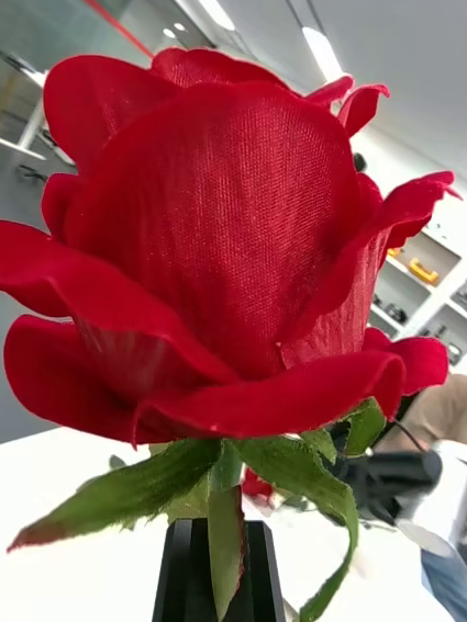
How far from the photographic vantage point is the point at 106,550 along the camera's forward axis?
20.72 inches

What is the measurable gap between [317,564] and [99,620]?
42.5 cm

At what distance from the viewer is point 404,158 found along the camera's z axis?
5.460 meters

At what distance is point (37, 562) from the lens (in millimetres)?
463

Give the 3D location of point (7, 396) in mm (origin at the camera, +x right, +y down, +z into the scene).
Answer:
(-949, 360, 1770)

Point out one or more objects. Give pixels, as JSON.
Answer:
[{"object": "held rose", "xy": [214, 219]}]

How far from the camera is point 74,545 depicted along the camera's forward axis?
19.94 inches

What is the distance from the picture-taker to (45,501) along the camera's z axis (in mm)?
531

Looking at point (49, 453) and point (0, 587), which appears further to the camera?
point (49, 453)

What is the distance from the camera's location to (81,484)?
587 mm

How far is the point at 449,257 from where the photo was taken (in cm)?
523.4

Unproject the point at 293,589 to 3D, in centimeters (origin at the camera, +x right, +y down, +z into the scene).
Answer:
(9.4, 43.3, 65.7)

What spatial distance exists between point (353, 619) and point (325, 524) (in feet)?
0.617

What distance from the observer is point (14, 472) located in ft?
1.766

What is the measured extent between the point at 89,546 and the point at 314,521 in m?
0.483

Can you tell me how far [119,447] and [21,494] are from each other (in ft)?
0.639
